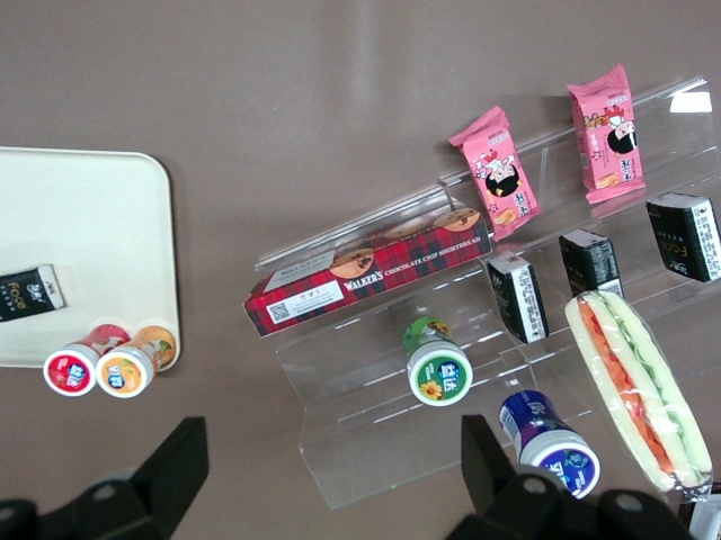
From the camera's perspective, is 'to the left of the blue-lidded cup' a wrong description of where the sandwich is?

yes

If the blue-lidded cup were stacked directly on top of the sandwich, which way would the blue-lidded cup have to shift sideways in the image: right or left?

right

